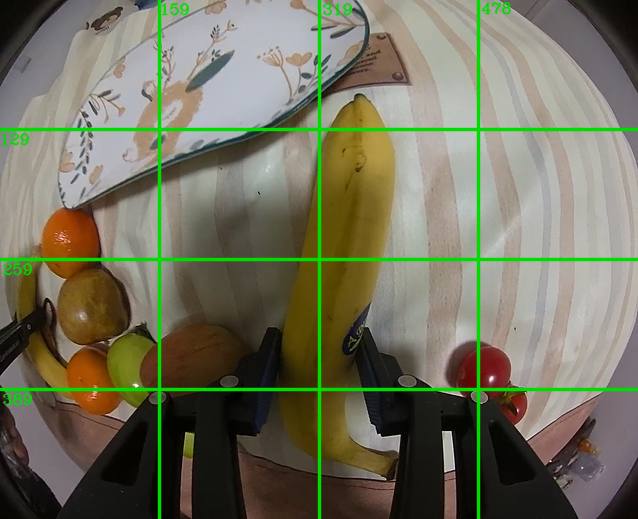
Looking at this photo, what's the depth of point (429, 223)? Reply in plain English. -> That's 9.5 centimetres.
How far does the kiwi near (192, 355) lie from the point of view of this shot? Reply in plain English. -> Its depth is about 9.1 centimetres.
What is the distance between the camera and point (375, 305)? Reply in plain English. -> The depth is 10.9 centimetres.
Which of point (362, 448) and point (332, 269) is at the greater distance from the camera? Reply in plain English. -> Point (362, 448), I'd say.
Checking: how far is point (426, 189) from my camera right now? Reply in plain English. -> It's 9.2 centimetres away.
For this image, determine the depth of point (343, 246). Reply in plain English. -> It's roughly 7.8 centimetres from the lens.
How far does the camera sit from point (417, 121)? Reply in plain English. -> Depth: 8.3 centimetres.
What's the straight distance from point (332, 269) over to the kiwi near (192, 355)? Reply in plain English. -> roughly 7.0 centimetres
